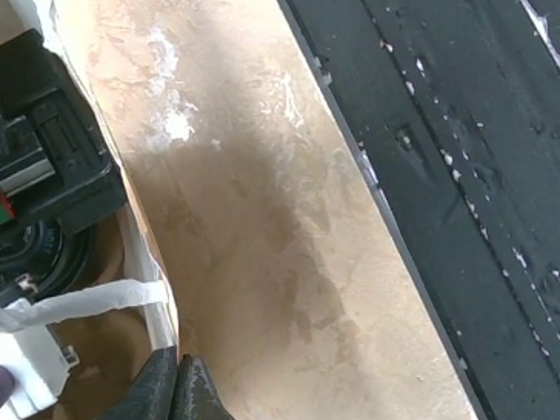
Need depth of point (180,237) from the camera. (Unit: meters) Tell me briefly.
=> Point (180,237) lies at roughly 0.379 meters from the camera.
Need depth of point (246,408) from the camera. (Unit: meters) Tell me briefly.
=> Point (246,408) lies at roughly 0.356 meters from the camera.
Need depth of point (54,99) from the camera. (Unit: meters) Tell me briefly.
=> Point (54,99) lies at roughly 0.189 meters from the camera.
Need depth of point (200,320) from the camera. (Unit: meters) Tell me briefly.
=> Point (200,320) lies at roughly 0.371 meters from the camera.
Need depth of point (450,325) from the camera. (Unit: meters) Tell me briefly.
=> Point (450,325) lies at roughly 0.308 meters from the camera.
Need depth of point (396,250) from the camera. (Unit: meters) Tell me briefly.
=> Point (396,250) lies at roughly 0.320 meters from the camera.
